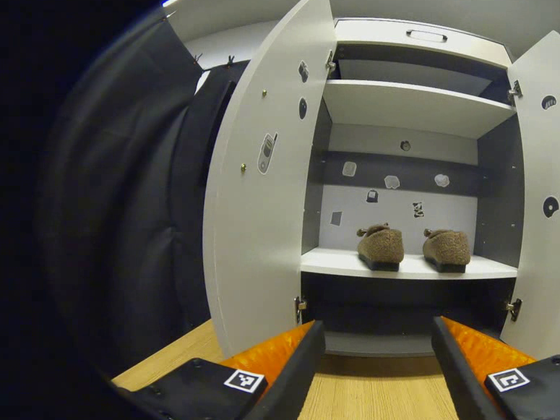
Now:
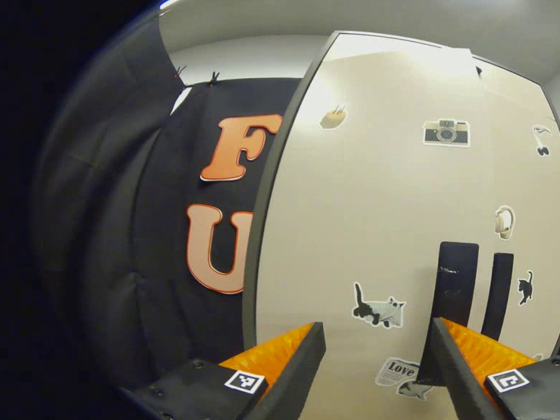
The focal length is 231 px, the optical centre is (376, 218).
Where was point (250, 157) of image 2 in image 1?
hidden
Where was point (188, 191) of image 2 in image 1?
hidden
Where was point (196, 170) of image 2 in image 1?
hidden
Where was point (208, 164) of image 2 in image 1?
hidden
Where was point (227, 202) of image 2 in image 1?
hidden
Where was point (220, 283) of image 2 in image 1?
hidden
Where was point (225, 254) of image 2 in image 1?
hidden
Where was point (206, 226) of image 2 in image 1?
hidden
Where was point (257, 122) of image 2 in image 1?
hidden
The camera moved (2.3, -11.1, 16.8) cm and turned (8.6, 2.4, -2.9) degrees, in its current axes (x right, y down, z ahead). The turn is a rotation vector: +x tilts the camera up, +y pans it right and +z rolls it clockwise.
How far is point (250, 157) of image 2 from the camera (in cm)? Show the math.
In image 1: hidden, so can't triangulate
Estimated depth ~ 73.3 cm
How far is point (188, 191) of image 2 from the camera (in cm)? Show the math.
In image 1: hidden, so can't triangulate
Estimated depth ~ 66.3 cm
